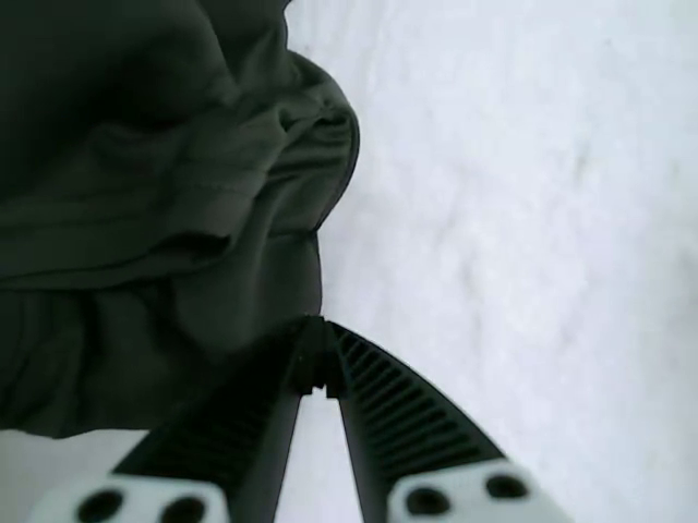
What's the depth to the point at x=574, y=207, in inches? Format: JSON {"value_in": 5.4}
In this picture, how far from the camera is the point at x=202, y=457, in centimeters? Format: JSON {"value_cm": 8.2}
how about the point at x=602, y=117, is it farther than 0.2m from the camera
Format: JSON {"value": false}
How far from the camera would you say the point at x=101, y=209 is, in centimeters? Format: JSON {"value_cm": 11.2}
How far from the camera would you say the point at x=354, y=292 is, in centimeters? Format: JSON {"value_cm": 13.9}
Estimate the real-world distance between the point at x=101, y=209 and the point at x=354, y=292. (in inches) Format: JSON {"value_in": 2.6}
